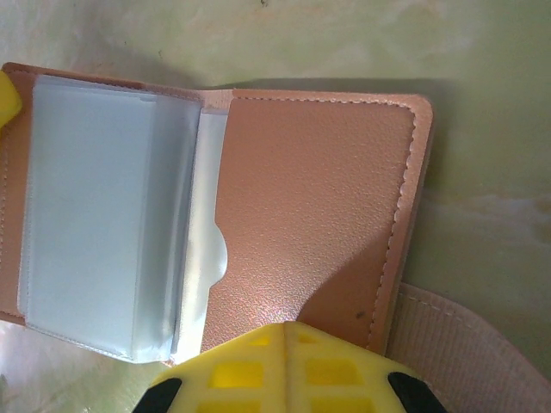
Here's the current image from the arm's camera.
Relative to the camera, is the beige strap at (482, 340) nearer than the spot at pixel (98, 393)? yep
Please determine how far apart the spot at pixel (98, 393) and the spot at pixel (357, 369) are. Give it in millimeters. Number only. 164
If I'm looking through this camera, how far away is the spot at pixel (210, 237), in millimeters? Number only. 104
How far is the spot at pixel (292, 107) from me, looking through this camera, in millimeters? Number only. 87
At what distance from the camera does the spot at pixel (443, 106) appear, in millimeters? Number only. 73
